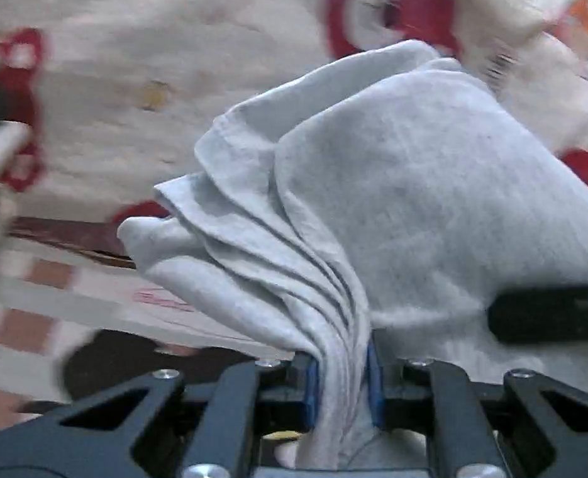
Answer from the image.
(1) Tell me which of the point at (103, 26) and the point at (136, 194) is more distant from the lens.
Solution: point at (136, 194)
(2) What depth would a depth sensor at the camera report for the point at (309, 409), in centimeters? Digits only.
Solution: 10.0
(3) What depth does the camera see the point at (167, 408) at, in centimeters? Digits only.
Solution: 8.4
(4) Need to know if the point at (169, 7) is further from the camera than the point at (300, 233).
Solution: Yes
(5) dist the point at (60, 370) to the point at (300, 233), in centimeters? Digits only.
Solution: 39.4
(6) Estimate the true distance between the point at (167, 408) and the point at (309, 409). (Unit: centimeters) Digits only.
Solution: 3.3
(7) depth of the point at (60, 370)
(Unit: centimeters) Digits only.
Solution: 43.4
